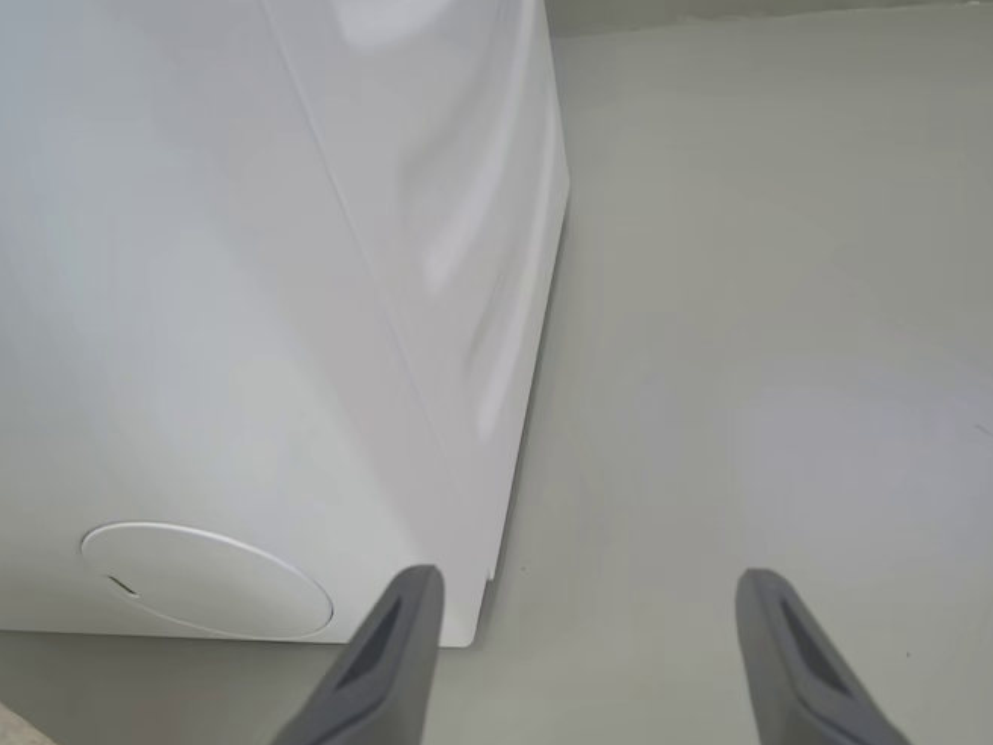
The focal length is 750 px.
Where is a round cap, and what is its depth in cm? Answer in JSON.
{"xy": [208, 580], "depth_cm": 31.8}
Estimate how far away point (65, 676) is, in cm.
38.7
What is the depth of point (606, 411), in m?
0.461
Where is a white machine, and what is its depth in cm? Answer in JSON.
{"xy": [55, 302], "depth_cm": 19.2}
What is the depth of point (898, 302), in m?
0.484
